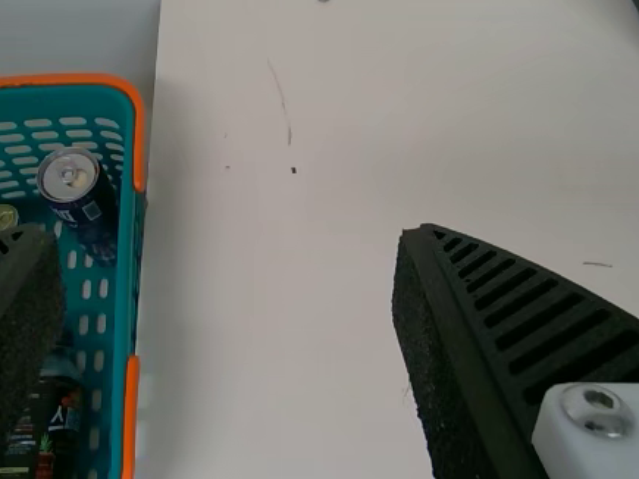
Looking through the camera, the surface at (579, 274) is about 48 centimetres away.
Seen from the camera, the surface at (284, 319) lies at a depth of 45 centimetres.
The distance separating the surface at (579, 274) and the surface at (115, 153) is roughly 43 centimetres.
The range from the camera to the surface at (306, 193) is 49 centimetres.
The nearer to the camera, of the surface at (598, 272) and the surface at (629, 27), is the surface at (598, 272).
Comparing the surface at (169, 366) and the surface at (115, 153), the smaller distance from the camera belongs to the surface at (169, 366).
